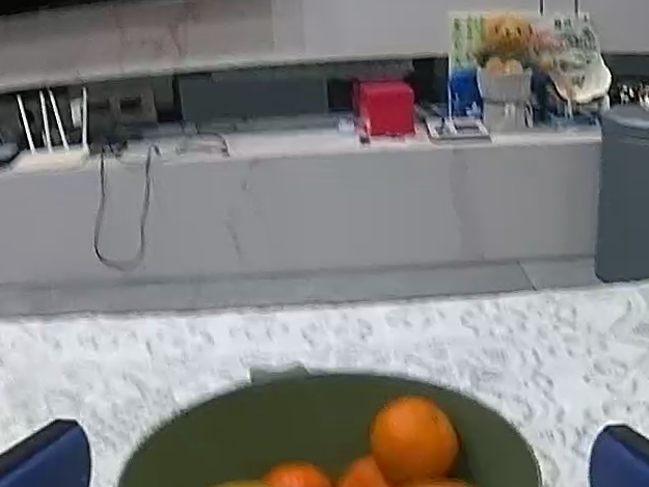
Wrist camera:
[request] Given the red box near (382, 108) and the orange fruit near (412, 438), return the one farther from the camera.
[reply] red box
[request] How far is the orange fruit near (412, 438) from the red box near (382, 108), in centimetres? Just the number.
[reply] 163.1
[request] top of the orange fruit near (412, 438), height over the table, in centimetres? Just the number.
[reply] 8.4
